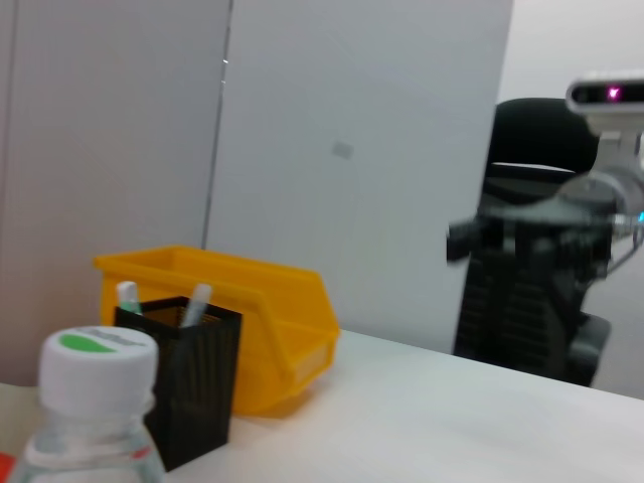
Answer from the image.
Kindly provide the distance between the spot at pixel [277, 151] and the trash can at pixel [252, 312].
1: 43.6 centimeters
2: 22.6 centimeters
1
What's the distance between the spot at pixel [589, 316] and the pen holder at pixel [196, 387]?
1: 70.2 centimeters
2: 133.4 centimeters
3: 36.9 centimeters
4: 19.4 centimeters
2
Order the trash can at pixel [252, 312] and the pen holder at pixel [196, 387] by distance to the camera: which is closest?
1: the pen holder
2: the trash can
1
If you measured from the camera, how much farther would the spot at pixel [501, 115] be than the spot at pixel [393, 332]?
1: 175.0 centimeters
2: 83.1 centimeters
2
Camera distance of the spot at pixel [554, 332]?
1: 296.0 centimeters
2: 1017.4 centimeters
3: 548.7 centimeters
4: 159.6 centimeters
4
